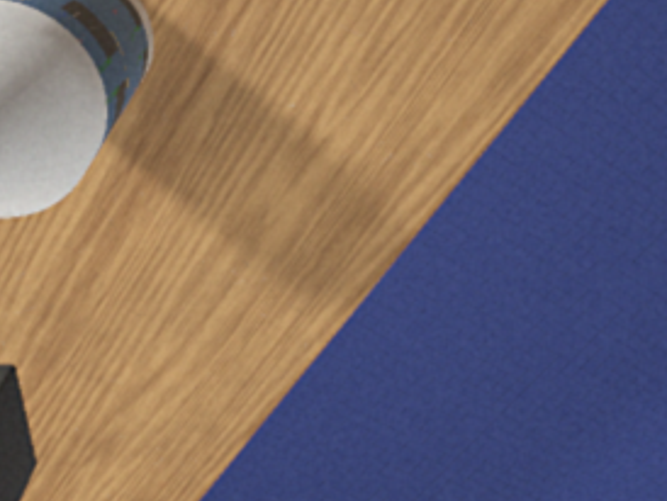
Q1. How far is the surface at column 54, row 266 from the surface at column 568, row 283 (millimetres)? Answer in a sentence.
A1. The real-world distance between the surface at column 54, row 266 and the surface at column 568, row 283 is approximately 1280 mm.

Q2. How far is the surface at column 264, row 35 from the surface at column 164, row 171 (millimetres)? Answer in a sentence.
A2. The real-world distance between the surface at column 264, row 35 and the surface at column 164, row 171 is approximately 85 mm.

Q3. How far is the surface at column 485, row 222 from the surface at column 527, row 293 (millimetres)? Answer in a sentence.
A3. The real-world distance between the surface at column 485, row 222 and the surface at column 527, row 293 is approximately 202 mm.

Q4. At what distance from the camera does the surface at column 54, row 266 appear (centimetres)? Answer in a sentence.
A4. From the lens, the surface at column 54, row 266 is about 34.4 cm away.

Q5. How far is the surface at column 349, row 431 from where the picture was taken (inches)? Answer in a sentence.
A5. The range from the camera to the surface at column 349, row 431 is 63.1 in.

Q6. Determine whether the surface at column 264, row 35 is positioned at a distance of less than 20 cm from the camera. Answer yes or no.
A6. No.

